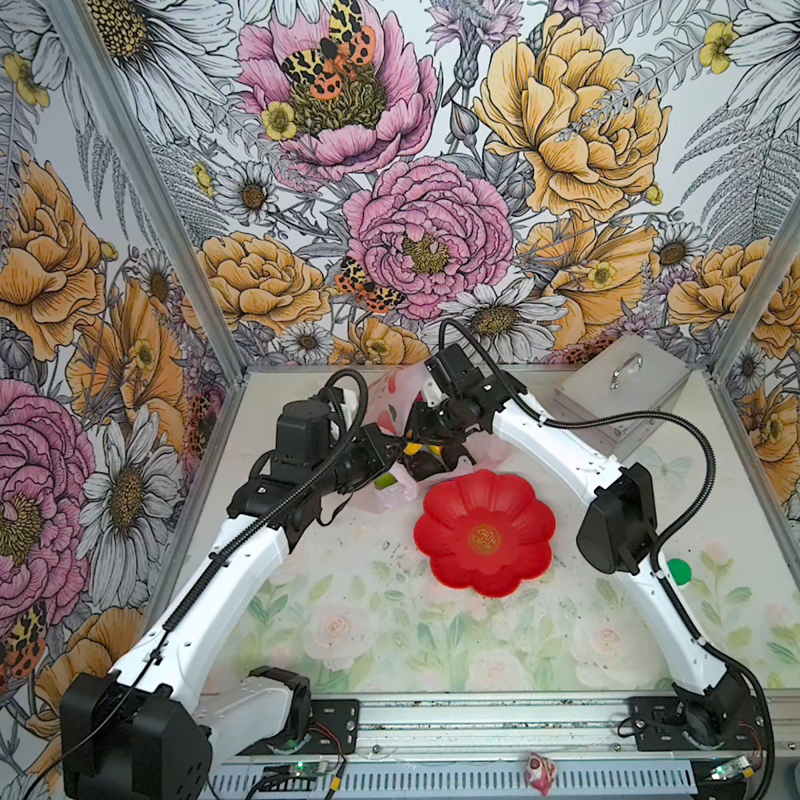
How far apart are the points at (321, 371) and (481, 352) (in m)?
0.692
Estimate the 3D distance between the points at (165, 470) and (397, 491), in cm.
50.4
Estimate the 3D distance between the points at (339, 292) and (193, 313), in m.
0.315
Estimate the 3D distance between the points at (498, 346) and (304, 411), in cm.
71.7
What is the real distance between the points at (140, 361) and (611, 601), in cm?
93.7
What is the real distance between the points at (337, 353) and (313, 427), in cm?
70.1
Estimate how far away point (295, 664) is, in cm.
81.1
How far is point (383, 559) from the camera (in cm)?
93.1
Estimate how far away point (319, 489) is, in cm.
60.2
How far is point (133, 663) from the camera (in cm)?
41.4
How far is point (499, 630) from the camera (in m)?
0.848
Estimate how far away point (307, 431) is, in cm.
58.6
